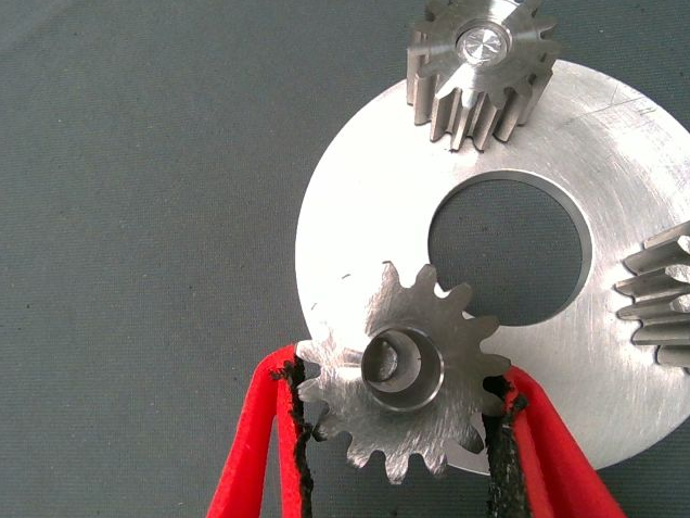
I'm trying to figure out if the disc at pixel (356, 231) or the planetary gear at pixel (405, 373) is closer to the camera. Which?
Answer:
The planetary gear
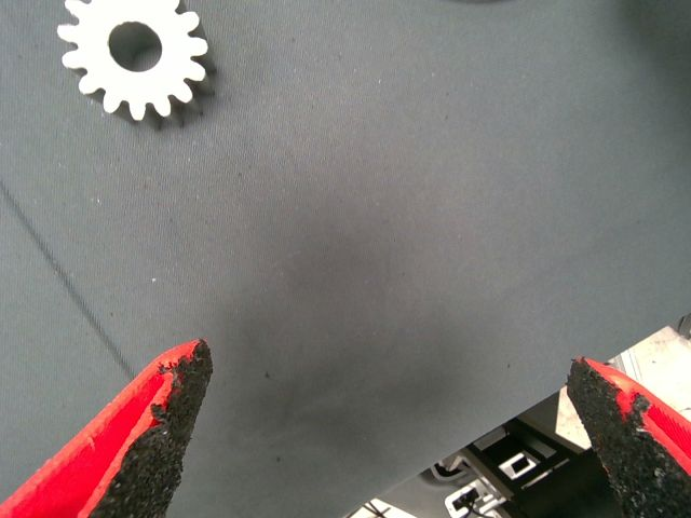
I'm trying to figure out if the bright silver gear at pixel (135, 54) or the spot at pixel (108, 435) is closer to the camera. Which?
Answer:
The spot at pixel (108, 435)
